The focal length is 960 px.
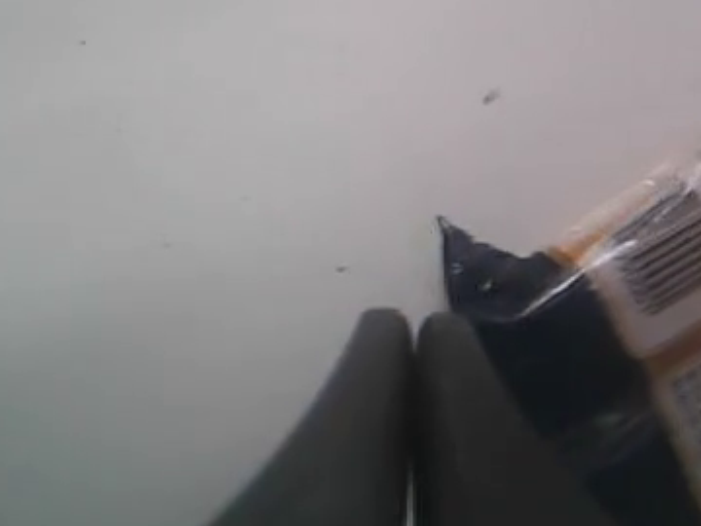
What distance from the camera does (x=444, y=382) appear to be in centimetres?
10.2

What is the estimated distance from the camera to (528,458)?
0.089 metres

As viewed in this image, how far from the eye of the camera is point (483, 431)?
9.2 cm

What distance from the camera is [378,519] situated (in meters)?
0.080

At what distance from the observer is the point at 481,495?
0.082 metres

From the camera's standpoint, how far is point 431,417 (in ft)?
0.316
